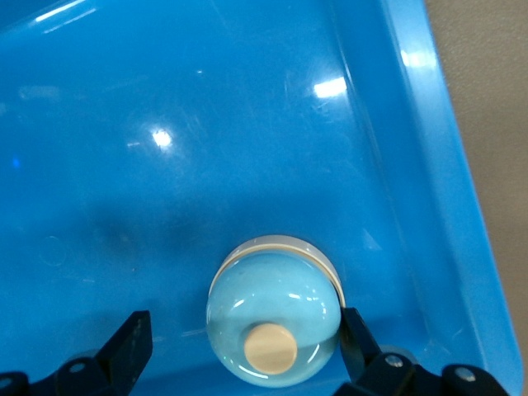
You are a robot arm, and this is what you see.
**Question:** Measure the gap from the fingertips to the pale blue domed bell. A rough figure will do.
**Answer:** ~5 centimeters

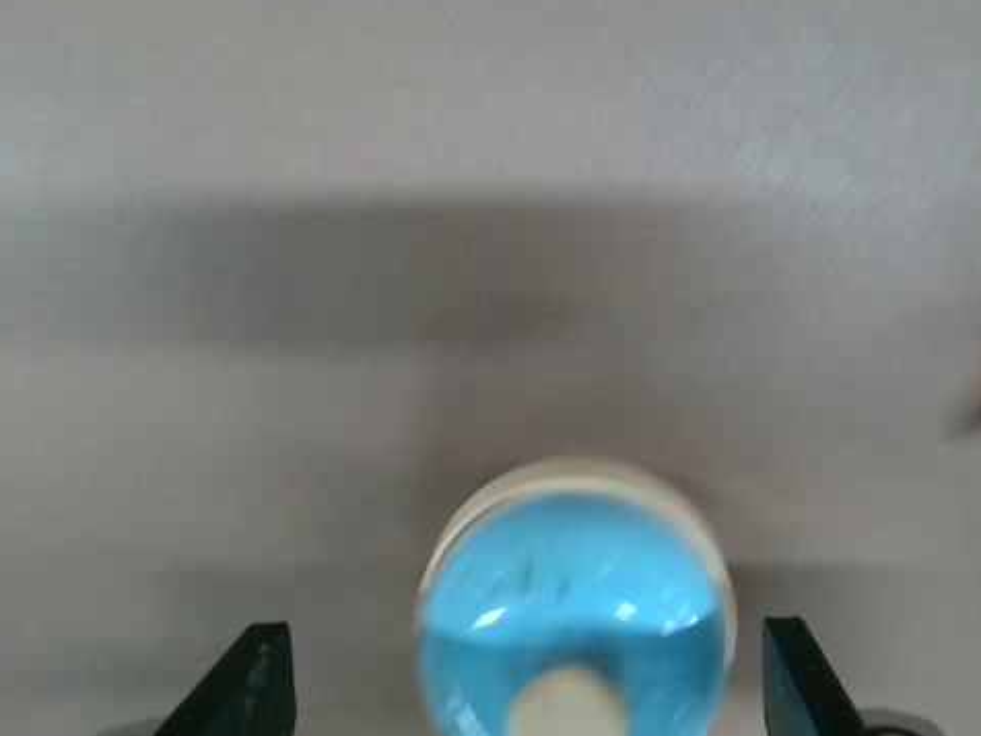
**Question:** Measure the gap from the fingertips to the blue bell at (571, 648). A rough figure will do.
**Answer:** ~3 centimeters

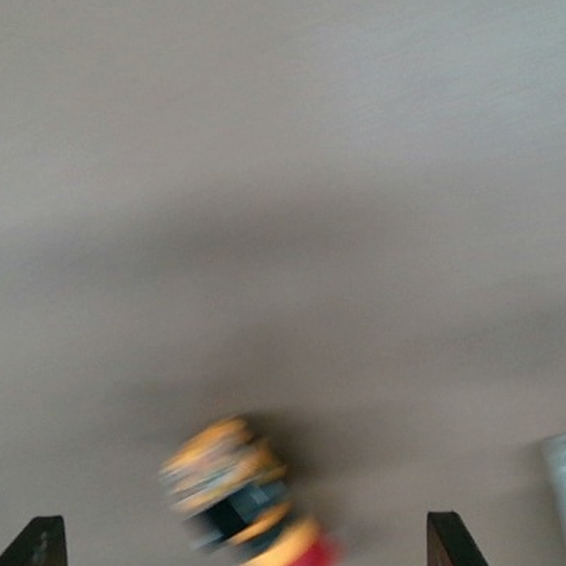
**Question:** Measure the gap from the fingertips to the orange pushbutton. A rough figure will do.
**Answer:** ~9 centimeters

